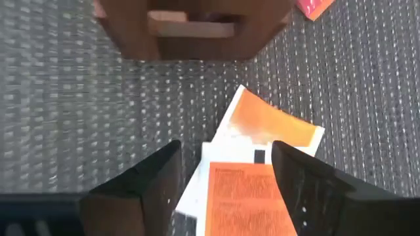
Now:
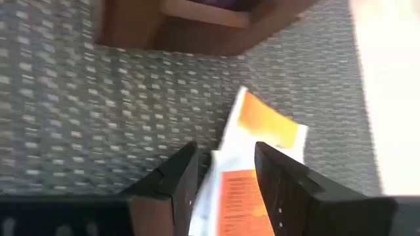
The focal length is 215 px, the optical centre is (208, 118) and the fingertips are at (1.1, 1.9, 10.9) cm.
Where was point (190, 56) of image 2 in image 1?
[202, 63]
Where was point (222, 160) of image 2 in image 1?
[213, 152]
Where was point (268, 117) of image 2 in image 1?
[267, 115]
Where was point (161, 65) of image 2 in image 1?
[176, 72]
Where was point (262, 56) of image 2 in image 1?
[277, 57]
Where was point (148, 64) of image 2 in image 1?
[164, 72]
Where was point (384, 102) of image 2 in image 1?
out of view
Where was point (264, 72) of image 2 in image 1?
[278, 73]
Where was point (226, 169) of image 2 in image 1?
[217, 159]
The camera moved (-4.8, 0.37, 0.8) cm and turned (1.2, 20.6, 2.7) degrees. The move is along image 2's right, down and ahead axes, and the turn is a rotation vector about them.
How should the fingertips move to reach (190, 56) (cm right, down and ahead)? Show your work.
Match in image 1: (202, 63)
Lens distortion: small
With the camera's turn undone = (202, 63) rotated by (-1.2, -20.6, -2.7) degrees = (118, 66)
Disparity in x = 118 − 190 = -72 px
Pixels from centre = 118 − 208 = -90 px
Depth = (focal length × move right − pixels from centre × move ahead) ÷ disparity = (215 × (-4.8) − (-90) × 0.8) ÷ (-72) = (-1032 − (-72)) ÷ (-72) = -960 ÷ (-72) = 13.3 cm
Right of the camera = (x − centre x) × depth ÷ focal length = (190 − 208) × 13.3 ÷ 215 = -1.1 cm
Down from the camera = (y − centre y) × depth ÷ focal length = (56 − 118) × 13.3 ÷ 215 = -3.8 cm
Offset = (right, down, depth) − fingertips = (-1.1, -3.8, 13.3) − (1.1, 1.9, 10.9) = (-2.2, -5.7, 2.4) cm
Would closing now pinch that exact spot? no
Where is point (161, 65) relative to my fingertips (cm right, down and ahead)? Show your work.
Match in image 1: (176, 72)
Lens distortion: small
With the camera's turn undone = (176, 72) rotated by (-1.2, -20.6, -2.7) degrees = (86, 75)
Disparity in x = 86 − 161 = -75 px
Pixels from centre = 86 − 208 = -122 px
Depth = (focal length × move right − pixels from centre × move ahead) ÷ disparity = (215 × (-4.8) − (-122) × 0.8) ÷ (-75) = (-1032 − (-97.6)) ÷ (-75) = -934.4 ÷ (-75) = 12.5 cm
Right of the camera = (x − centre x) × depth ÷ focal length = (161 − 208) × 12.5 ÷ 215 = -2.7 cm
Down from the camera = (y − centre y) × depth ÷ focal length = (65 − 118) × 12.5 ÷ 215 = -3.1 cm
Offset = (right, down, depth) − fingertips = (-2.7, -3.1, 12.5) − (1.1, 1.9, 10.9) = (-3.8, -5.0, 1.6) cm
Would closing now pinch that exact spot? no
